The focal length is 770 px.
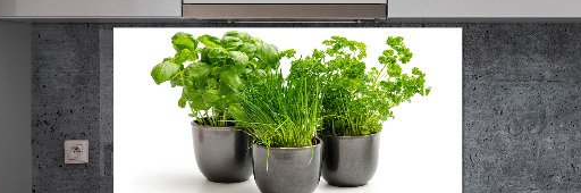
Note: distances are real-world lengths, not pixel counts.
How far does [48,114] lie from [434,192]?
1.20 meters

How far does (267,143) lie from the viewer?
223 cm

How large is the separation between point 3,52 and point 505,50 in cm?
143

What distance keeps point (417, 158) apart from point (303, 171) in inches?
14.7

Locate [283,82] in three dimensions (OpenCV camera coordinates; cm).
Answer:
(-2, -4, 231)

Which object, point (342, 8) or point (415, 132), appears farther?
point (415, 132)

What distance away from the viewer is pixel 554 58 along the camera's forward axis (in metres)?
2.26

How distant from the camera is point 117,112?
8.05 feet

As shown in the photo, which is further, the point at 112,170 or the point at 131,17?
the point at 112,170

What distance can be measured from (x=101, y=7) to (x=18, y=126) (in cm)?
55

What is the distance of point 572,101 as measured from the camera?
7.38ft

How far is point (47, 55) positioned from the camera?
2.46 meters

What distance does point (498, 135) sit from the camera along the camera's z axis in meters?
2.29

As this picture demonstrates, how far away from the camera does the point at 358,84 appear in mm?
2272

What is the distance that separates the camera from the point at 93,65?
8.01 feet

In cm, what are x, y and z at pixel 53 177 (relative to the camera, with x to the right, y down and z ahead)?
(-71, 25, 246)

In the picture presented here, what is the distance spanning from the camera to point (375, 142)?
234 cm

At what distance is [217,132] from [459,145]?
2.42 feet

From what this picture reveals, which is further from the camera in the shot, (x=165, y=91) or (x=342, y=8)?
(x=165, y=91)

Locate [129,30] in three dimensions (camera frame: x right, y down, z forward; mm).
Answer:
(-481, -200, 2438)

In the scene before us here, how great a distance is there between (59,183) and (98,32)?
48 centimetres
